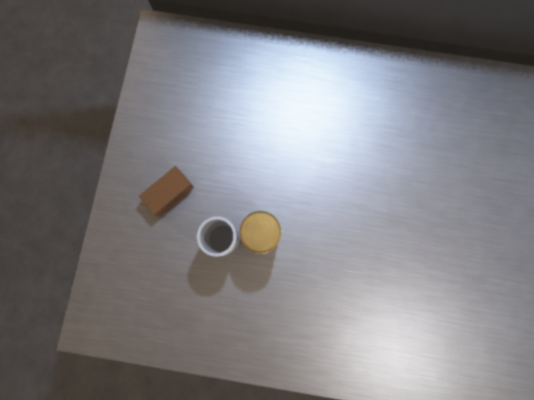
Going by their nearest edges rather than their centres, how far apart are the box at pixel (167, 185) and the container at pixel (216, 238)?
About 86 millimetres.
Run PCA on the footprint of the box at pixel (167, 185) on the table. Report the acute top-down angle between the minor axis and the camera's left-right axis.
About 47 deg.
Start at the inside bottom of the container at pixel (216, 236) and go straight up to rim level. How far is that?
About 104 millimetres.
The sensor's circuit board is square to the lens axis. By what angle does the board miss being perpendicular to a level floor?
About 82 deg.
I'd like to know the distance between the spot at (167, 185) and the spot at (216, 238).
About 141 millimetres.
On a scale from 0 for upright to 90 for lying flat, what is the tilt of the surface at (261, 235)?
About 90 deg.
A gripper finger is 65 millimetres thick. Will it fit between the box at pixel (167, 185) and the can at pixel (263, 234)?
Yes.
